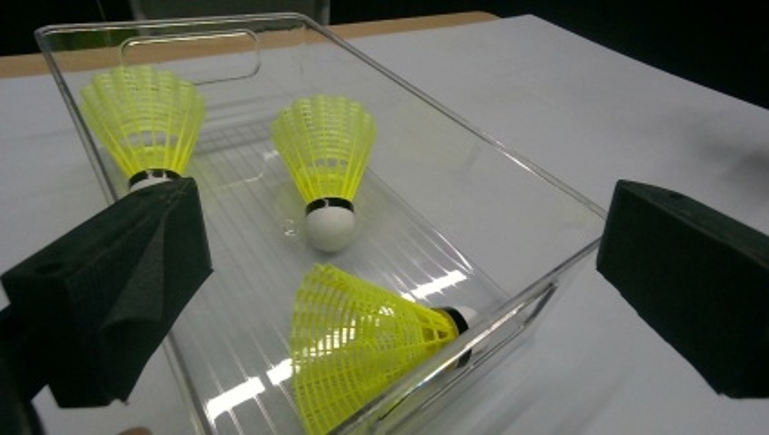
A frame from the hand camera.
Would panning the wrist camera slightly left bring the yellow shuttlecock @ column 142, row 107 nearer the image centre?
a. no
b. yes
b
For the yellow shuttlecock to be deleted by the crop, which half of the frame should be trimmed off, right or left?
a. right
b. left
b
